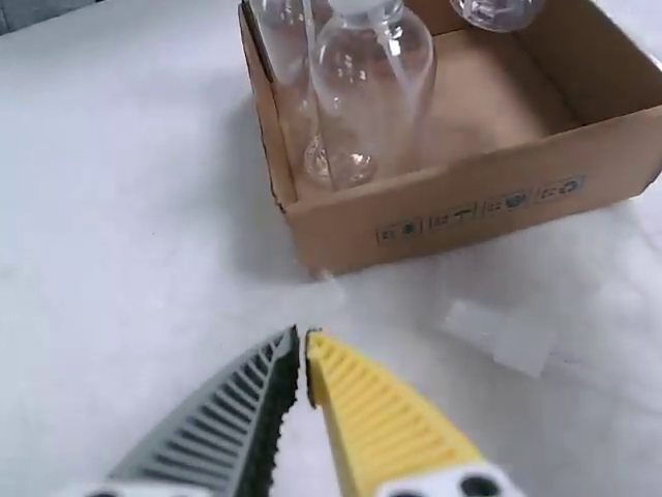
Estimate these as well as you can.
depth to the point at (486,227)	25 cm
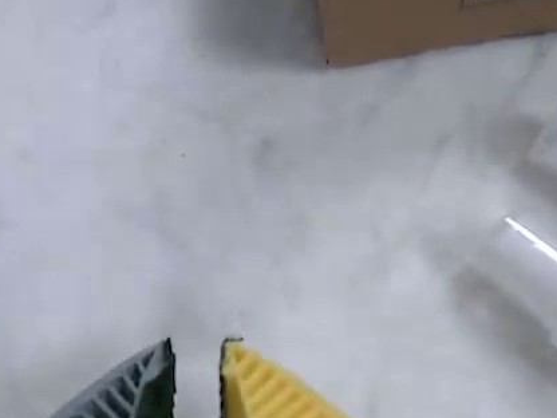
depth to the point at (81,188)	21 cm
